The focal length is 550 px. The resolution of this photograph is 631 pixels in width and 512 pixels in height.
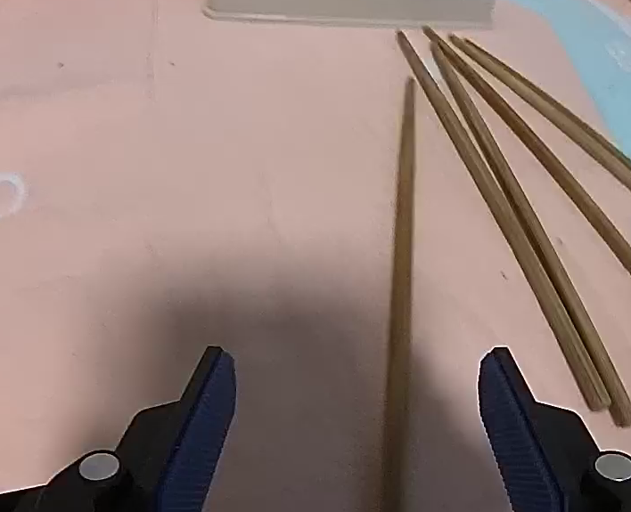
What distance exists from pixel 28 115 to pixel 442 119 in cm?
20.5

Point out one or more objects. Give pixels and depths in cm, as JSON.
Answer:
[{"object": "towel", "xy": [68, 109], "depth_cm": 24.0}, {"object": "single stick", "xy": [399, 322], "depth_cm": 19.0}]

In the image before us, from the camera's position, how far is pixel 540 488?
0.249 feet

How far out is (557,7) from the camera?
1.258ft

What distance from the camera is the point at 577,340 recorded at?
0.188 m

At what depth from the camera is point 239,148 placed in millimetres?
236

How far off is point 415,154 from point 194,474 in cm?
19.1

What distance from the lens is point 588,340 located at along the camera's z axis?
0.620 feet

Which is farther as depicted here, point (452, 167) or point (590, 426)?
point (452, 167)

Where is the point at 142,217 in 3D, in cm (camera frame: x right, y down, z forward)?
(-6.8, -1.4, 20.7)

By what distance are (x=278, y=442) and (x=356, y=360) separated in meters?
0.039

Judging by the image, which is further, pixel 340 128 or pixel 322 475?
pixel 340 128

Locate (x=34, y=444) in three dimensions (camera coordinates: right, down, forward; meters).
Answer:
(-0.088, 0.059, 0.148)

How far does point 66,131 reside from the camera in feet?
0.758

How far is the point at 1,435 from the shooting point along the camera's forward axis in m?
0.147

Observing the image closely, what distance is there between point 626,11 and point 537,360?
39.9 cm

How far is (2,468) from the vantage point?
141 millimetres

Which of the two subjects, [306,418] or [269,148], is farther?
[269,148]
